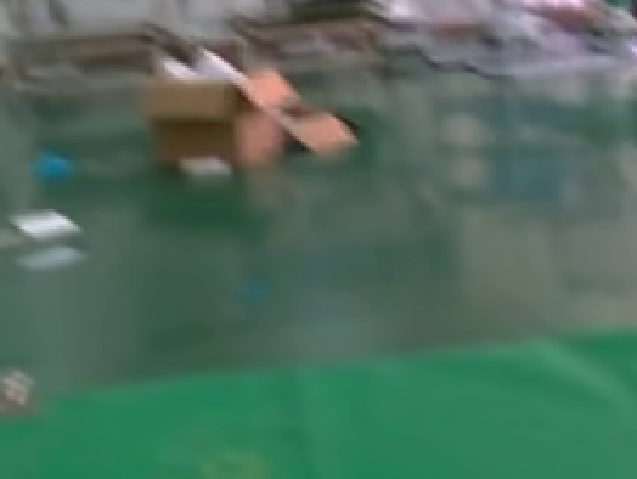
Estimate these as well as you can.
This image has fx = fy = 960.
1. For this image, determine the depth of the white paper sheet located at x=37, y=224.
approx. 3.750 m
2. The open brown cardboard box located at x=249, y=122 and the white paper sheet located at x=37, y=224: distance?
approx. 0.985 m
